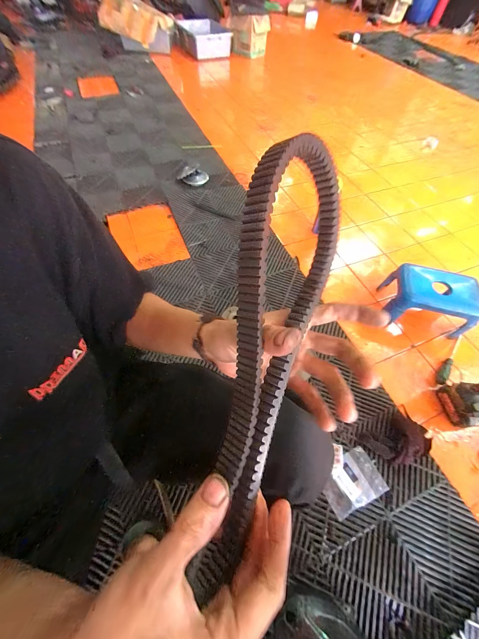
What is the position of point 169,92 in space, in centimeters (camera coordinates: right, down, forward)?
(-52.1, -167.5, 178.9)

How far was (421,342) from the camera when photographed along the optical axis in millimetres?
842

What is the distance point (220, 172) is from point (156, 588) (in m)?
1.599

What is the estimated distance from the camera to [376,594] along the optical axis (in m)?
0.526

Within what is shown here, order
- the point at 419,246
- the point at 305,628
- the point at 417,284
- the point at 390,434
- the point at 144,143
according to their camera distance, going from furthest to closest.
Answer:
the point at 144,143
the point at 419,246
the point at 417,284
the point at 390,434
the point at 305,628

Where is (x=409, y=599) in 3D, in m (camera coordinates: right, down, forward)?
(0.369, 0.605, 0.523)

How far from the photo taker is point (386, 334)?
2.920 ft

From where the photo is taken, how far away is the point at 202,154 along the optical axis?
56.81 inches

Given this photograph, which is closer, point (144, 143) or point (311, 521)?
point (311, 521)

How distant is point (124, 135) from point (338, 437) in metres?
2.003

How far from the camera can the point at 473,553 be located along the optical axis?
565mm

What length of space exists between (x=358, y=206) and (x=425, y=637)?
58.71 inches

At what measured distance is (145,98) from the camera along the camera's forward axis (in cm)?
177.7

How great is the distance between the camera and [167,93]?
1783 millimetres

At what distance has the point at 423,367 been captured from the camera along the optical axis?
0.791 metres

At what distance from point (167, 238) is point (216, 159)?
72.0cm

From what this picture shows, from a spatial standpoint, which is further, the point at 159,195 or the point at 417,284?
the point at 159,195

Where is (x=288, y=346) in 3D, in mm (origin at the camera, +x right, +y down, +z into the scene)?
(31, 17, 151)

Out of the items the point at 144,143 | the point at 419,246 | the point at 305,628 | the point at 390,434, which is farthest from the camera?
the point at 144,143

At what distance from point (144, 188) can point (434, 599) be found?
67.29 inches

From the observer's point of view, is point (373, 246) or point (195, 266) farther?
point (373, 246)

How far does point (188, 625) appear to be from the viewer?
0.138m

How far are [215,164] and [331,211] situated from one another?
57.08 inches
